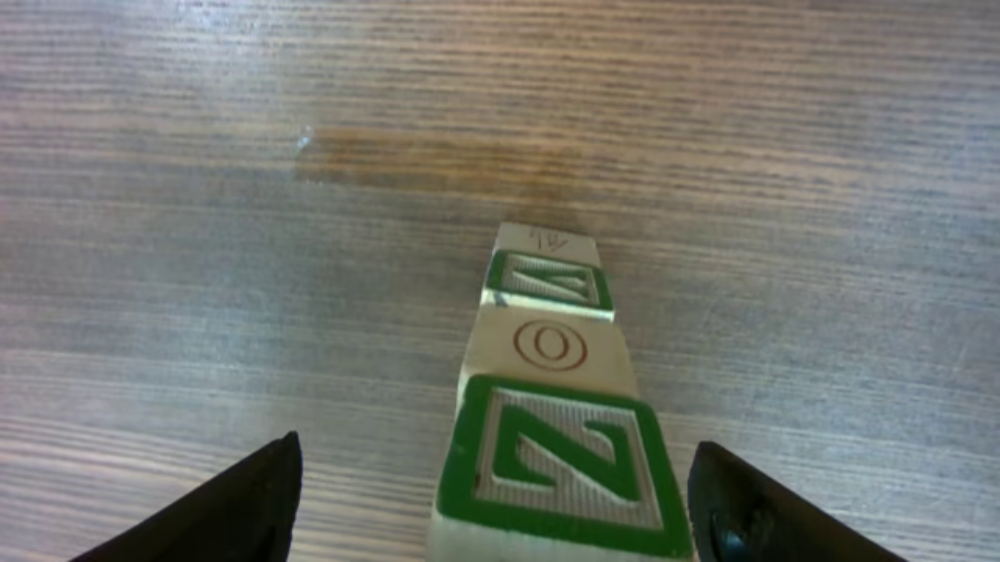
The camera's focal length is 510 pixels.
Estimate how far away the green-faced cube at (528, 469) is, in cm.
6.7
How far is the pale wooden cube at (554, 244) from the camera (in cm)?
15.3
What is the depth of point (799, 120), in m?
0.147
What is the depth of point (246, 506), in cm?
7.5
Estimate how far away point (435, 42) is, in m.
0.150
